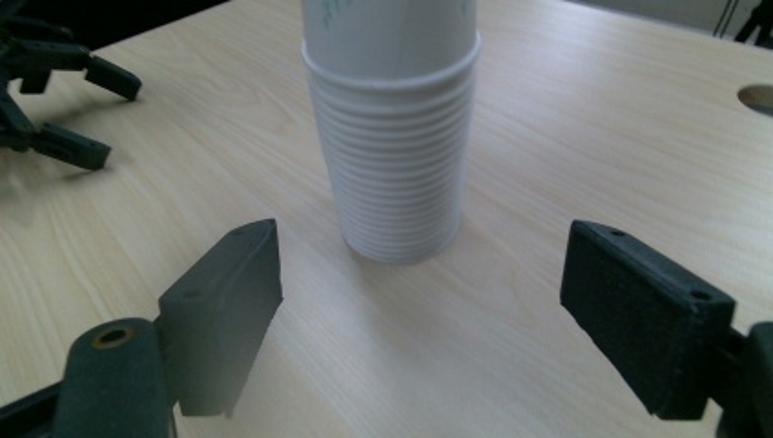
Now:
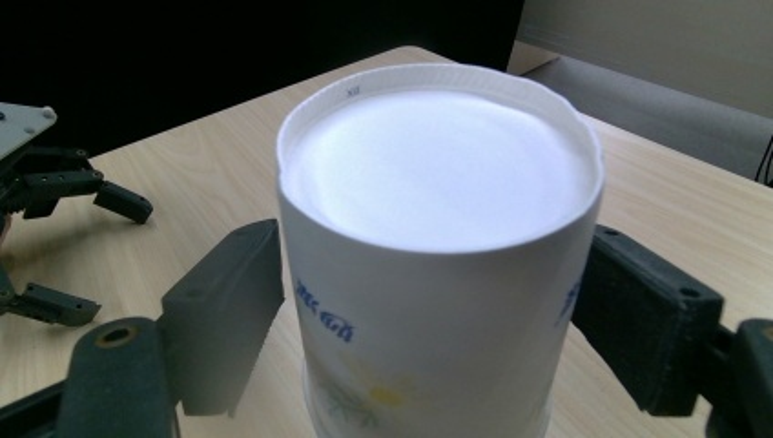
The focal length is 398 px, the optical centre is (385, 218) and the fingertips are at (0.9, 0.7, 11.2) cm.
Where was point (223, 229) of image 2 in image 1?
[211, 98]
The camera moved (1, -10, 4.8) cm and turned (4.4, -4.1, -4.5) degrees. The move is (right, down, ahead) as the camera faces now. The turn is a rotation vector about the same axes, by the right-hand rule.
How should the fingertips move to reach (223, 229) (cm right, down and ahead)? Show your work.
Match in image 1: (211, 98)
Lens distortion: small
Without the rotation = (211, 98) rotated by (-4.4, 4.1, 4.5) degrees = (255, 122)
Disparity in y = 122 - 229 = -107 px
Pixels from centre = 122 - 218 = -96 px
Depth = (focal length * move down - pixels from centre * move ahead) / disparity = (398 * (-10) - (-96) * 4.8) / (-107) = (-3980 - (-460.8)) / (-107) = -3519.2 / (-107) = 32.9 cm
Right of the camera = (x - centre x) * depth / focal length = (223 - 385) * 32.9 / 398 = -13.4 cm
Down from the camera = (y - centre y) * depth / focal length = (229 - 218) * 32.9 / 398 = 0.9 cm
From the fingertips = (right, down, depth) - fingertips = (-13.4, 0.9, 32.9) - (0.9, 0.7, 11.2) = (-14.3, 0.2, 21.7) cm
Between the fingers? no
